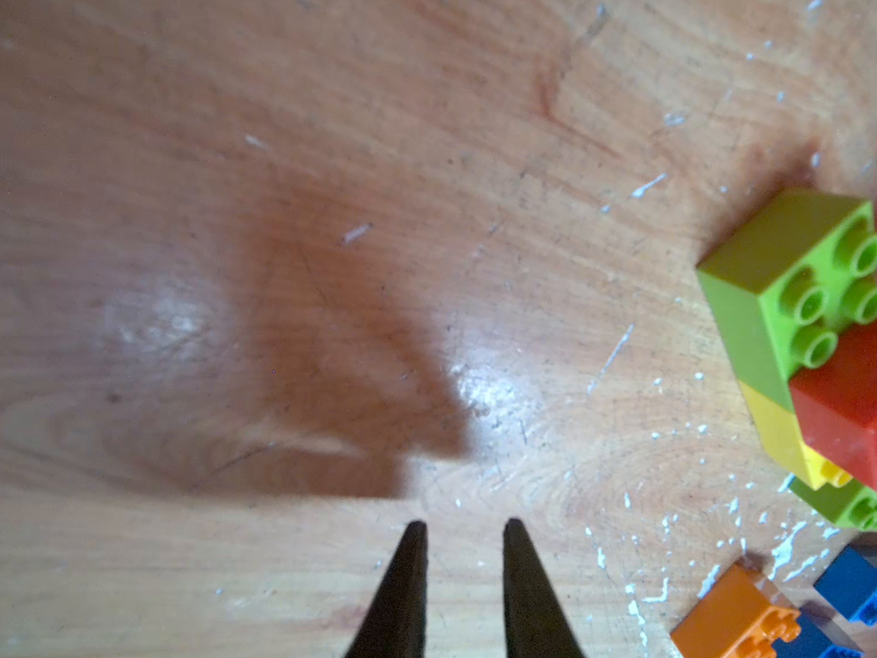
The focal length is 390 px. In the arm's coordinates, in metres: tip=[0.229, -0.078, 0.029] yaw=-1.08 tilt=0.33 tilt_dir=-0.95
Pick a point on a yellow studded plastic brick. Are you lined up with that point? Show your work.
Yellow studded plastic brick: at (777, 424)
Going straight down, the gripper lands at: (444, 489)
Gap right in the picture ≈ 0.110 m
Gap up in the picture ≈ 0.002 m
Picture right, in the arm's axes = (cos(yaw), sin(yaw)) = (cos(-1.08), sin(-1.08)) = (0.471, -0.882)
Picture up, in the arm's axes = (-sin(yaw), cos(yaw)) = (0.882, 0.471)
Move = gap right * picture right + gap up * picture up = 0.110 * (0.471, -0.882) + 0.002 * (0.882, 0.471) = (0.054, -0.096) m
New position = tip + move = (0.229, -0.078) + (0.054, -0.096) = (0.283, -0.174) m
Distance to move = sqrt(0.054^2 + (-0.096)^2) = 0.110 m
Lined up (within 0.02 m)? 0.110 >= 0.02, so no
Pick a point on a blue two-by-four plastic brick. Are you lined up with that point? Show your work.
Blue two-by-four plastic brick: at (874, 581)
Going straight down, the gripper lands at: (444, 489)
Gap right in the picture ≈ 0.228 m
Gap up in the picture ≈ -0.119 m
Picture right, in the arm's axes = (cos(yaw), sin(yaw)) = (cos(-1.08), sin(-1.08)) = (0.471, -0.882)
Picture up, in the arm's axes = (-sin(yaw), cos(yaw)) = (0.882, 0.471)
Move = gap right * picture right + gap up * picture up = 0.228 * (0.471, -0.882) + (-0.119) * (0.882, 0.471) = (0.002, -0.257) m
New position = tip + move = (0.229, -0.078) + (0.002, -0.257) = (0.231, -0.335) m
Distance to move = sqrt(0.002^2 + (-0.257)^2) = 0.257 m
Lined up (within 0.02 m)? 0.257 >= 0.02, so no
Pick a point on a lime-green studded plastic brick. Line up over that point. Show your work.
Lime-green studded plastic brick: at (789, 285)
Going straight down, the gripper lands at: (444, 489)
Gap right in the picture ≈ 0.079 m
Gap up in the picture ≈ 0.054 m
Picture right, in the arm's axes = (cos(yaw), sin(yaw)) = (cos(-1.08), sin(-1.08)) = (0.471, -0.882)
Picture up, in the arm's axes = (-sin(yaw), cos(yaw)) = (0.882, 0.471)
Move = gap right * picture right + gap up * picture up = 0.079 * (0.471, -0.882) + 0.054 * (0.882, 0.471) = (0.085, -0.044) m
New position = tip + move = (0.229, -0.078) + (0.085, -0.044) = (0.314, -0.122) m
Distance to move = sqrt(0.085^2 + (-0.044)^2) = 0.096 m
Lined up already (within 0.02 m)? 0.096 >= 0.02, so no
